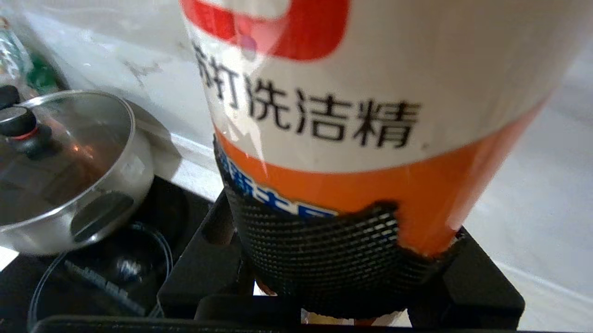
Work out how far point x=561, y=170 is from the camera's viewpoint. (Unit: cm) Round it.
It's 28 cm away.

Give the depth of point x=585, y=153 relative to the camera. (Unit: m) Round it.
Close to 0.25 m.

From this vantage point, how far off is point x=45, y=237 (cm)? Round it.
38 cm or so.

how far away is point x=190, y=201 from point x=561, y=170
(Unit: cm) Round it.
About 49 cm, straight-line.

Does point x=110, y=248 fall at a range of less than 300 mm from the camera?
No.

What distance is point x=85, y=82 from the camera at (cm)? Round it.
Depth: 55 cm.

